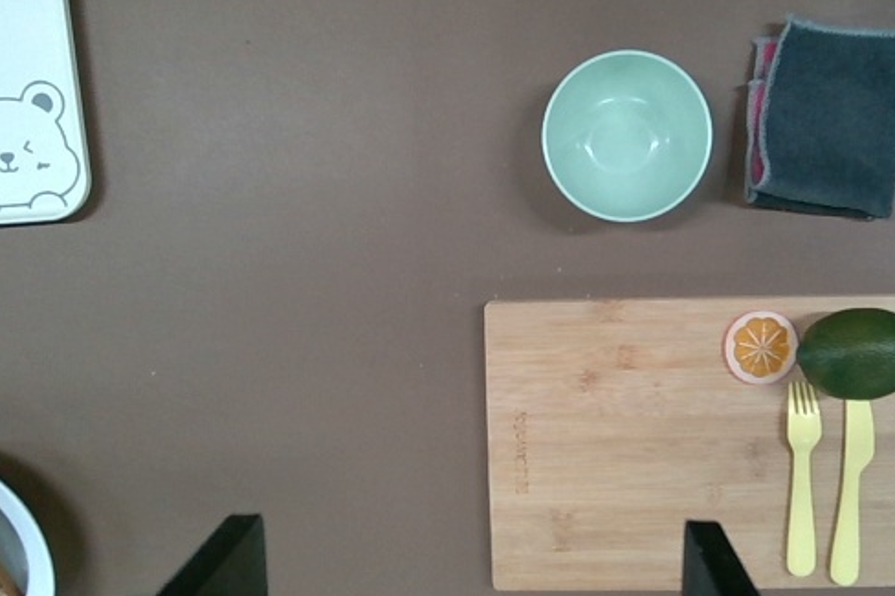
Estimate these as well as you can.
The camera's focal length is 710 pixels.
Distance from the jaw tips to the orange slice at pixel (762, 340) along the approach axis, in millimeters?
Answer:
About 380 mm, forward only.
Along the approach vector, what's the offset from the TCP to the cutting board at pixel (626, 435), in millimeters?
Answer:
It's 388 mm.
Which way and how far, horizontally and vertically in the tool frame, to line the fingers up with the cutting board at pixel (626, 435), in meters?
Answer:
Shift 0.093 m right and 0.110 m down.
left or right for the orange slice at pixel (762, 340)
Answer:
Right.
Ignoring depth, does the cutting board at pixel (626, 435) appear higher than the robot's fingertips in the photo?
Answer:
Yes.
